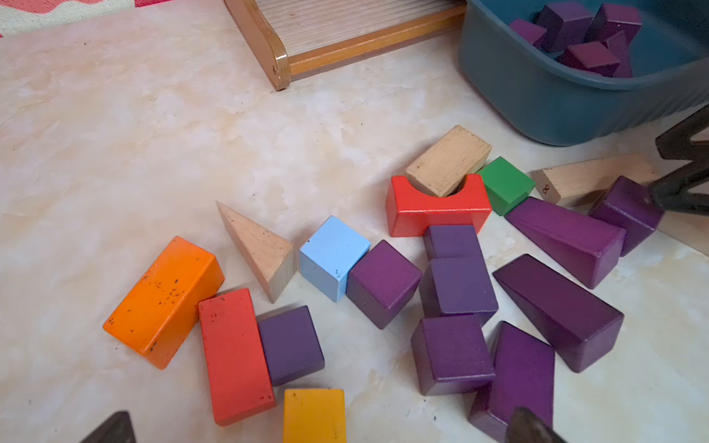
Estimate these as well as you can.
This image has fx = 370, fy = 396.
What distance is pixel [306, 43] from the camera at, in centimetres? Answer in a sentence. Pixel [306, 43] is at a depth of 36.5 cm.
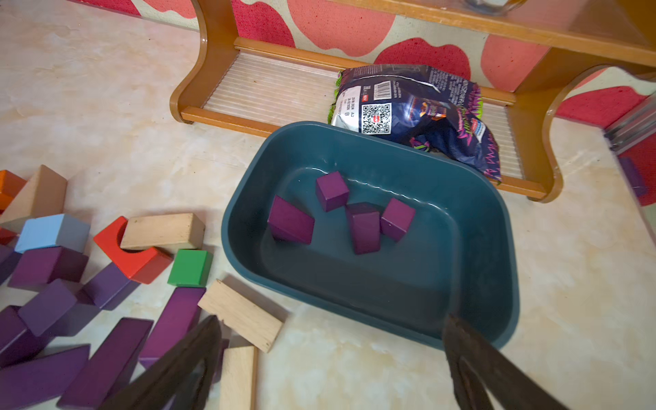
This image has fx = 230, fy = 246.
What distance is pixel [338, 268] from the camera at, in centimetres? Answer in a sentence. Pixel [338, 268] is at a depth of 24.2 cm.
